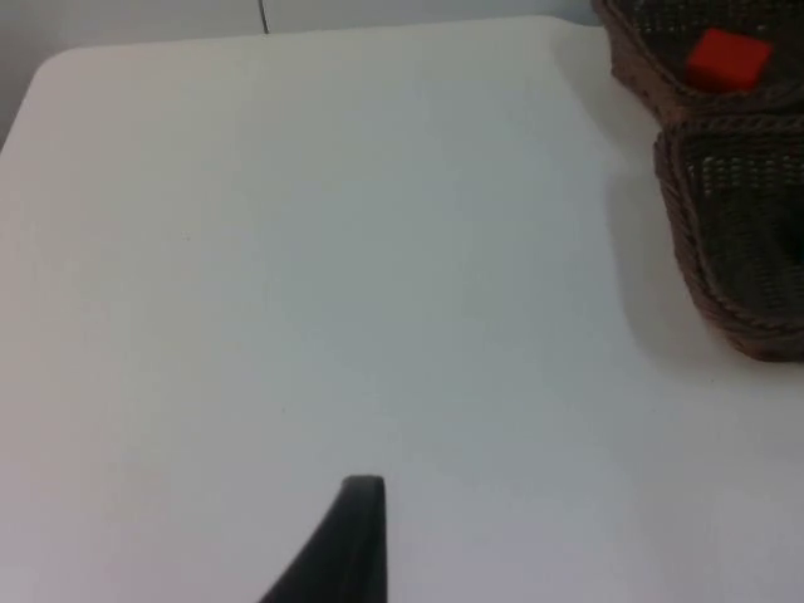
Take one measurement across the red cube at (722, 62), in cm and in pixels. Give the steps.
True size ≈ 5.2 cm
Endpoints: (690, 55), (762, 72)
Size in the image = √((762 - 690)² + (72 - 55)²) = 74 px
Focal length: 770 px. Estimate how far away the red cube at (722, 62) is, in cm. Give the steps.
Distance from the camera = focal length · true size / size in the image = 770 · 5.2 / 74 = 54.1 cm
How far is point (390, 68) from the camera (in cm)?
70.3
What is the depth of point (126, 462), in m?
0.452
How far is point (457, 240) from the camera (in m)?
0.559
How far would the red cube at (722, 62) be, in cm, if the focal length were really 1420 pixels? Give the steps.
Distance from the camera = focal length · true size / size in the image = 1420 · 5.2 / 74 = 99.8 cm
